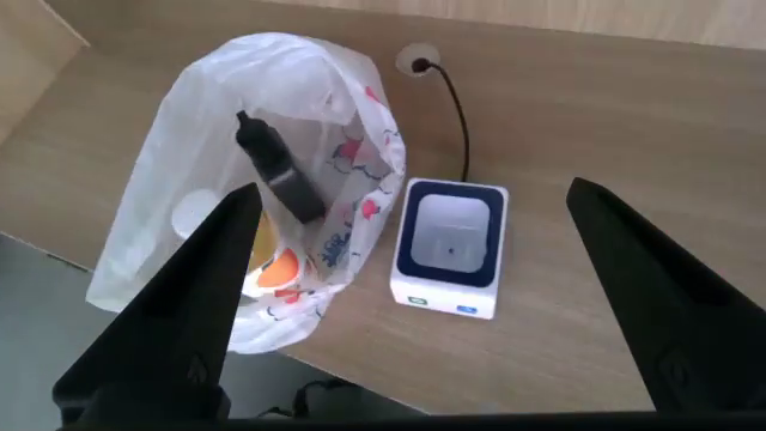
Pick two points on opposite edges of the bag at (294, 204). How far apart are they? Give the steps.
Actual size ~ 23.4 cm
Endpoints: (143, 148), (377, 235)
Size in the image = sqrt((377 - 143)**2 + (235 - 148)**2) = 250 px
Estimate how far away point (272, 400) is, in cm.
105.9
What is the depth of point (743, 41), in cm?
42.6
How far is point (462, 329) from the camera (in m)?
0.363
